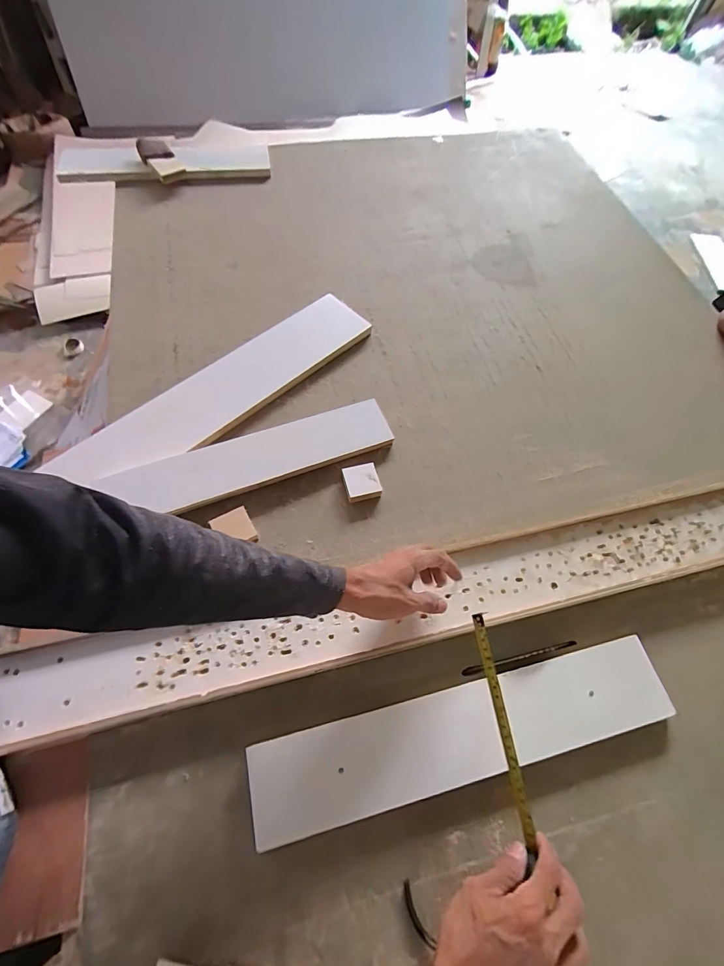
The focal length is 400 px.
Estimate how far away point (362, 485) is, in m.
0.613
